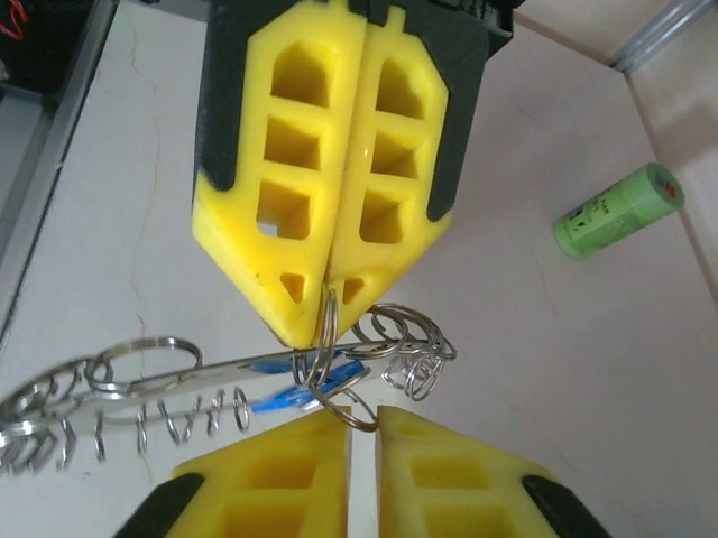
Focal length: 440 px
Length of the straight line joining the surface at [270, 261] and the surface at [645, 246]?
I get 583mm.

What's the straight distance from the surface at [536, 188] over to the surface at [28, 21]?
They're about 473mm apart.

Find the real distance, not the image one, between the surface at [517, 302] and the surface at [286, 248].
Best guess: 360mm.

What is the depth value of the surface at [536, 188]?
Depth: 488mm.

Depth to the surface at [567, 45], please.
Depth: 712mm.

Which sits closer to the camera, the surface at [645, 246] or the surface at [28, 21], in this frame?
The surface at [28, 21] sits closer.

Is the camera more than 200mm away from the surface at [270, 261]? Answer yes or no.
No

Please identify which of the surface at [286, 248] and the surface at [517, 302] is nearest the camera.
It's the surface at [286, 248].

